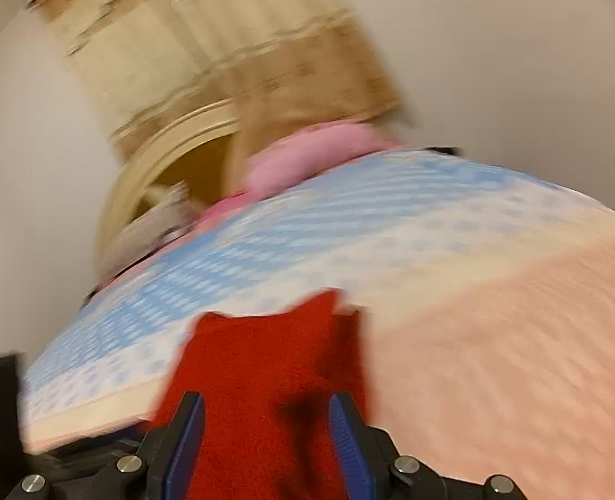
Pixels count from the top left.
(1) Which is farther out, the point at x=445, y=233 or the point at x=305, y=89?
Solution: the point at x=305, y=89
(2) Looking at this photo, what's the depth of the point at x=536, y=226 in m?
Solution: 0.35 meters
(3) The point at x=268, y=43 or the point at x=530, y=212, which one's closer?
Solution: the point at x=530, y=212
(4) whether the point at x=332, y=52 is farther from the viewer than the point at x=294, y=163
(Y/N)
Solution: Y
(5) How far is it from the point at x=294, y=163 over to the point at x=305, y=89 in m?
Solution: 0.61 meters
